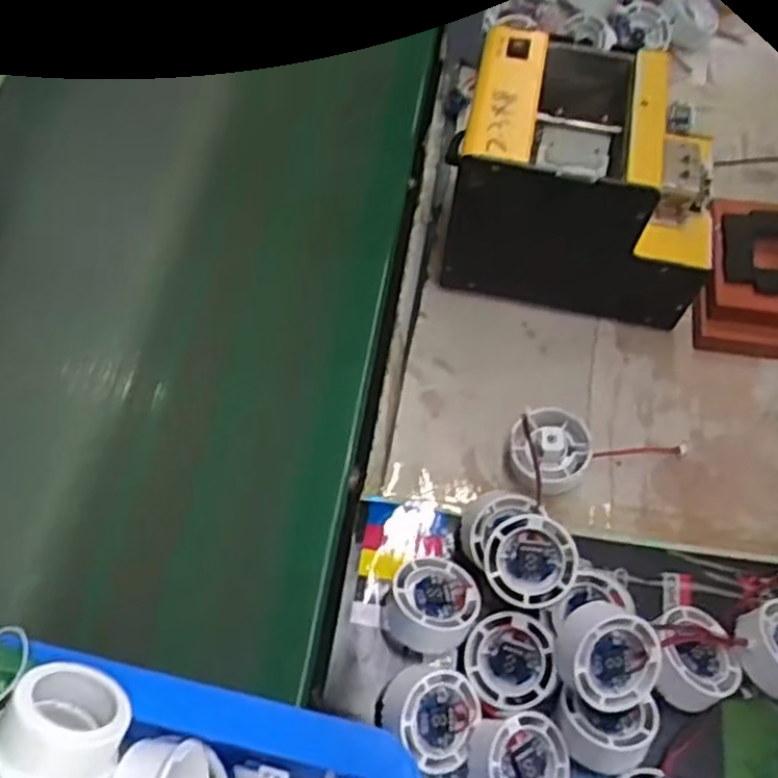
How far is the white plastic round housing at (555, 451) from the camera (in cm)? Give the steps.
Endpoints: (549, 407), (549, 496)
True size ≈ 6.1 cm
Apparent size = 496 - 407 = 89 px
Focal length ≈ 770 px
Depth = focal length · true size / apparent size = 770 · 6.1 / 89 = 52.8 cm
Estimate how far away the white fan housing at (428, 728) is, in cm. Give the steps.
Endpoints: (389, 682), (464, 764)
True size ≈ 6.3 cm
Apparent size = √((464 - 389)² + (764 - 682)²) = 111 px
Depth = focal length · true size / apparent size = 770 · 6.3 / 111 = 43.7 cm
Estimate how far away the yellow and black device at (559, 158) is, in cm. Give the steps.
Endpoints: (574, 42), (574, 312)
True size ≈ 19.9 cm
Apparent size = 312 - 42 = 270 px
Depth = focal length · true size / apparent size = 770 · 19.9 / 270 = 56.8 cm
